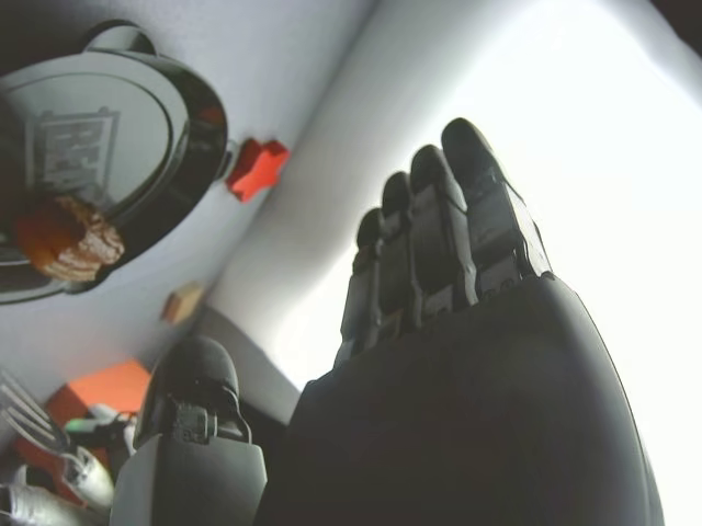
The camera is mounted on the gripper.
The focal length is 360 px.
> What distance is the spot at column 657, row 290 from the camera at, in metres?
About 0.321m from the camera.
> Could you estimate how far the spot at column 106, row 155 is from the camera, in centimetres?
About 17.3cm.
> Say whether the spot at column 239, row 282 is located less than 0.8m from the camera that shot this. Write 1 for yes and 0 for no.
1
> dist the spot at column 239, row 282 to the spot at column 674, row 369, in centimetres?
My estimate is 48.1cm.
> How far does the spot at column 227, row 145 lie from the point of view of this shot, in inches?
About 8.3in from the camera.
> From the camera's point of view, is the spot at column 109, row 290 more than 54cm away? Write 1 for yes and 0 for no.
0
